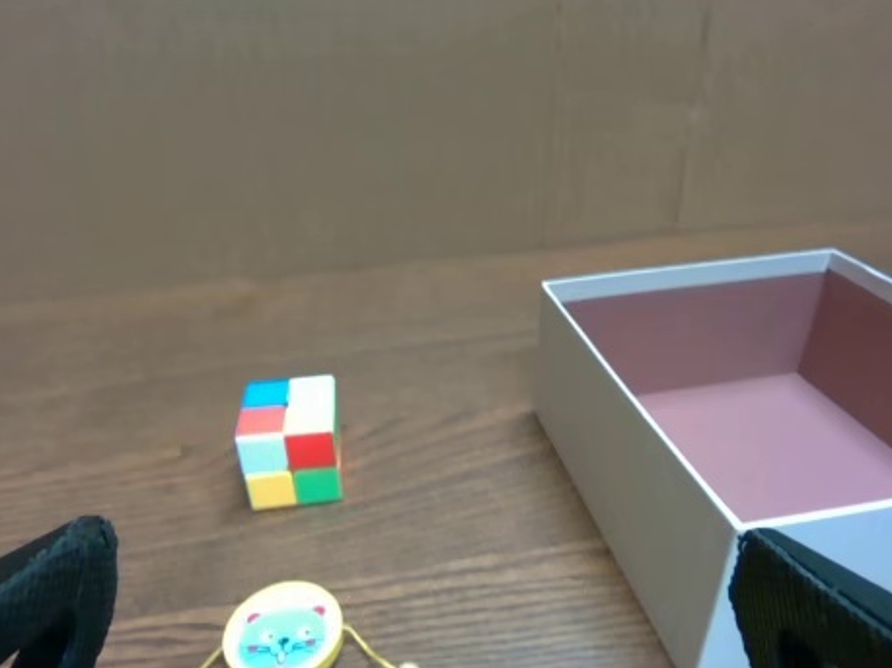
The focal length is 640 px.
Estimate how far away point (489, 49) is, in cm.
54.2
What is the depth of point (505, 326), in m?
0.504
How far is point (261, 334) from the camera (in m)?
0.508
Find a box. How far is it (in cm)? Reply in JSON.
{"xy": [770, 394], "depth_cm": 41.2}
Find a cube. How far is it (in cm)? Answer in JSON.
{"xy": [291, 419], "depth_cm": 32.5}
